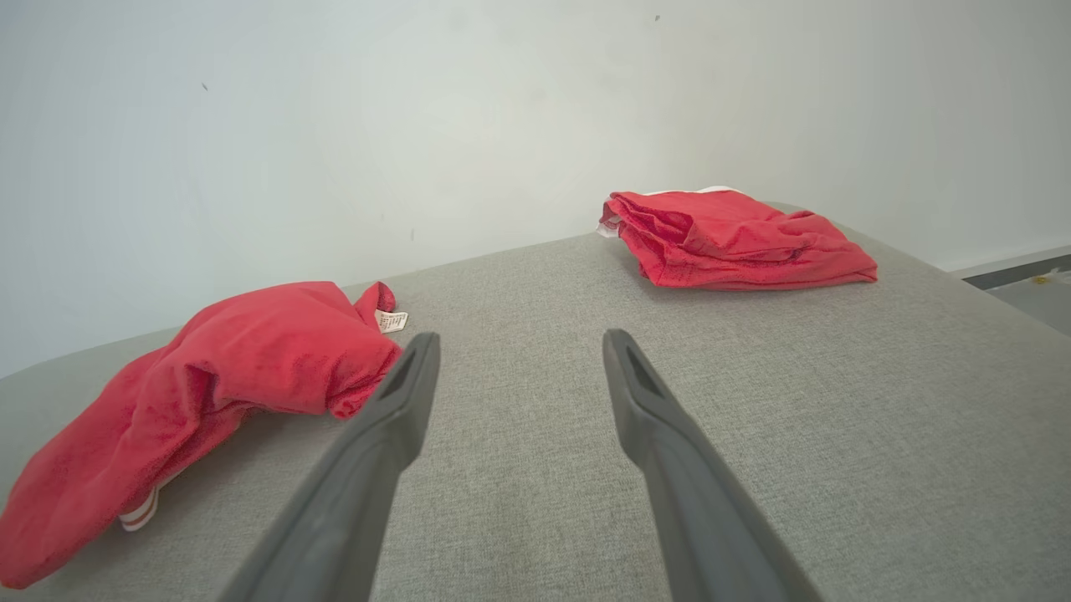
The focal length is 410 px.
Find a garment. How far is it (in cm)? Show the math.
Location: (708, 239)
Endpoints: (622, 238), (846, 238)
Size in the image = 846 - 622 = 224 px
Real size ~ 16.0 cm
Distance from the camera = focal length * real size / size in the image = 410 * 16.0 / 224 = 29.3 cm
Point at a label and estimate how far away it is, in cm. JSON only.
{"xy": [392, 320], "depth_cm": 34.6}
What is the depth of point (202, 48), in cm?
47.3
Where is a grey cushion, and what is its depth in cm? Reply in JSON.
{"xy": [875, 394], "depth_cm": 21.0}
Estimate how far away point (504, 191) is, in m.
0.590
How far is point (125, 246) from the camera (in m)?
0.573
